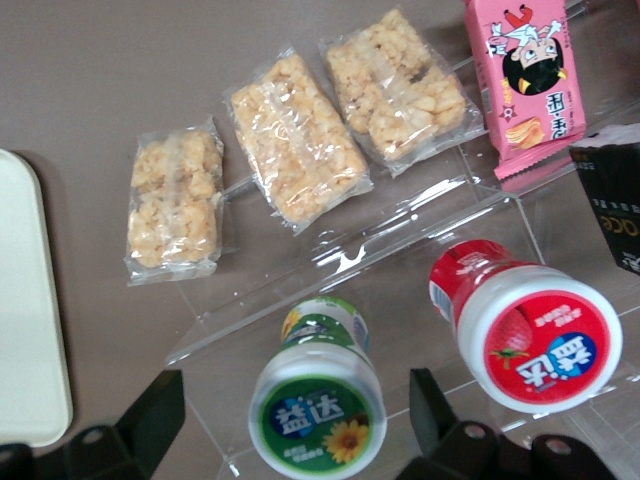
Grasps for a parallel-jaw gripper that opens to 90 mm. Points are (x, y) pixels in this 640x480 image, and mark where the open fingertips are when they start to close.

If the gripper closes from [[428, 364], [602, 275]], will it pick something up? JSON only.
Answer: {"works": true}

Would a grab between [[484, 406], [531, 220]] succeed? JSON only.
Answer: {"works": true}

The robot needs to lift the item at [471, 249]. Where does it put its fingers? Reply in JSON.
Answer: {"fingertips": [[451, 379], [578, 254]]}

